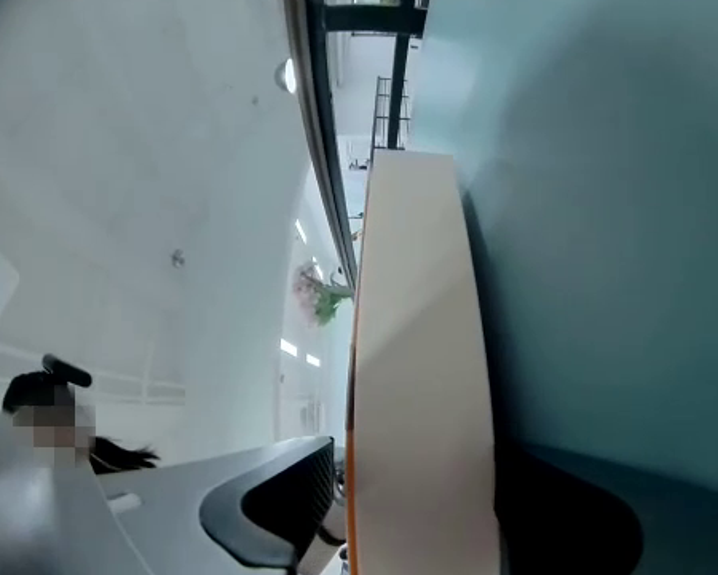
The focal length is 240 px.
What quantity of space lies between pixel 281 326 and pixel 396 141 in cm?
318.9

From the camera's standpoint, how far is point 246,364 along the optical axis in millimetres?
2933

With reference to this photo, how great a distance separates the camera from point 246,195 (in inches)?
135.70

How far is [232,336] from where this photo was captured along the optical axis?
286.8 cm

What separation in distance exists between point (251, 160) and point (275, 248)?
4.855 feet

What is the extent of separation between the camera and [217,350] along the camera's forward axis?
267.7 centimetres

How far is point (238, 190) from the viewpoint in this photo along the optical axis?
132.39 inches

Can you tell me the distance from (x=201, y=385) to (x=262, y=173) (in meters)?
3.118

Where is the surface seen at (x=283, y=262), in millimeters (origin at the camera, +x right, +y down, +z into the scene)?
(-1141, -380, 3700)

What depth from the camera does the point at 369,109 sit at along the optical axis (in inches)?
192.23

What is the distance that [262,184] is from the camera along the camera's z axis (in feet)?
12.152

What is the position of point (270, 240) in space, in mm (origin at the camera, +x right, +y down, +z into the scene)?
(-1308, -700, 3602)

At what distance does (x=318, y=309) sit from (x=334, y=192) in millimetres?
412

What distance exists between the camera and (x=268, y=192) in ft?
12.317

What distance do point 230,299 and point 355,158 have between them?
148.73 inches

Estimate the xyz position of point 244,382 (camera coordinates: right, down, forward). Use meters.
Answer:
(-1.481, 1.140, 2.860)

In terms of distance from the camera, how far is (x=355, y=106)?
498.2 centimetres
